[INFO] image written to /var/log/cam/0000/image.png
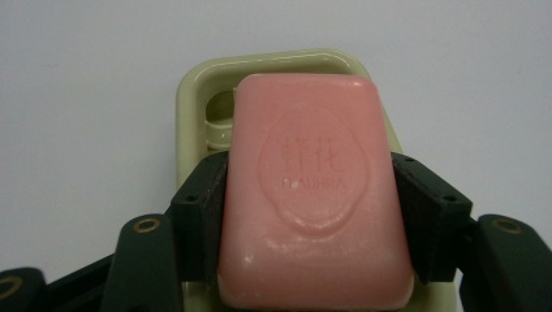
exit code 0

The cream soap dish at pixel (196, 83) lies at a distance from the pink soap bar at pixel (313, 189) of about 7.5 centimetres.
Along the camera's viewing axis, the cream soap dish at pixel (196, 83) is 11.9 centimetres out.
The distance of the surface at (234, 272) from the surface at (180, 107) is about 7.3 centimetres.
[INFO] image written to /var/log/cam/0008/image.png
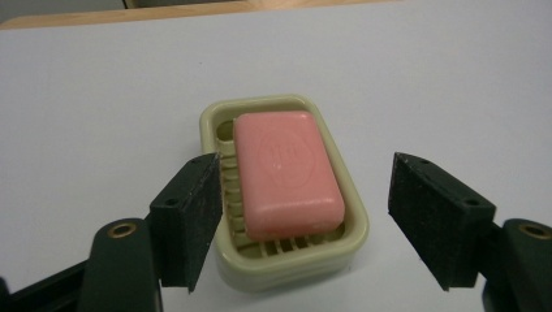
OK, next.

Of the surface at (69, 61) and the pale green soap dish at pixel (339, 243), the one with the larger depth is the surface at (69, 61).
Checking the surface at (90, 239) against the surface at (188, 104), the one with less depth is the surface at (90, 239).
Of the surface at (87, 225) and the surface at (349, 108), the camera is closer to the surface at (87, 225).
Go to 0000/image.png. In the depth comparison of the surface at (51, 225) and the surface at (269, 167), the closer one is the surface at (269, 167).
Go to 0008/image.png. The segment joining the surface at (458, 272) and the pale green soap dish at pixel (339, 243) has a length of 7.7 centimetres.
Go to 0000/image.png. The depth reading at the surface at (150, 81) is 15.8 centimetres.
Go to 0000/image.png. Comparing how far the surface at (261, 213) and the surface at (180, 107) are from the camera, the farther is the surface at (180, 107).
